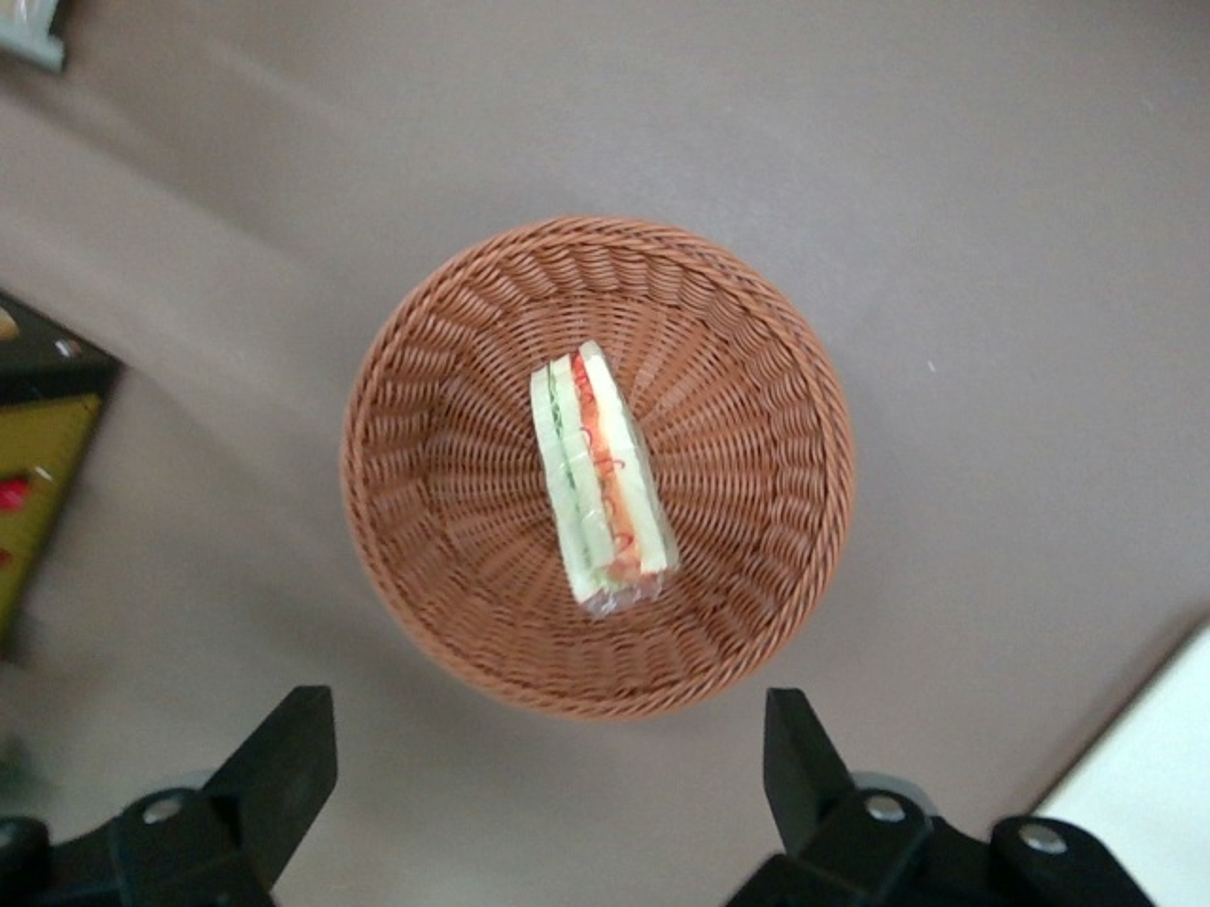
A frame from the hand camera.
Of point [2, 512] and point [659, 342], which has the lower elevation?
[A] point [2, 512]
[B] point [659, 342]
[B] point [659, 342]

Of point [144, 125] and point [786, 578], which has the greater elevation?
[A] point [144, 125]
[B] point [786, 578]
[B] point [786, 578]

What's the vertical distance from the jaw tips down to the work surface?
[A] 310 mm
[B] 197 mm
[A] 310 mm

